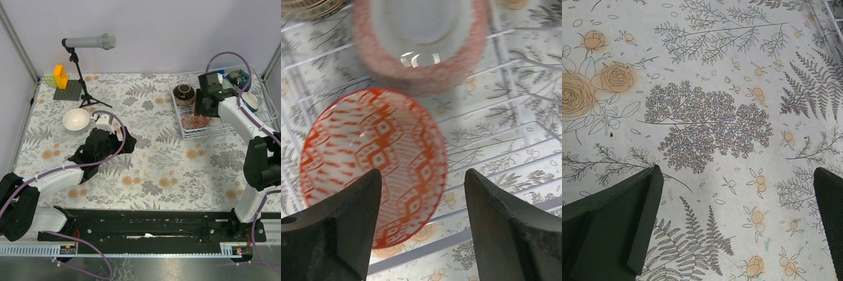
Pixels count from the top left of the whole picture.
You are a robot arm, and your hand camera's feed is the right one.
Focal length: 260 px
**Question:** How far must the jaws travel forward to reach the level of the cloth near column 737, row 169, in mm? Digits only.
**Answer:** 60

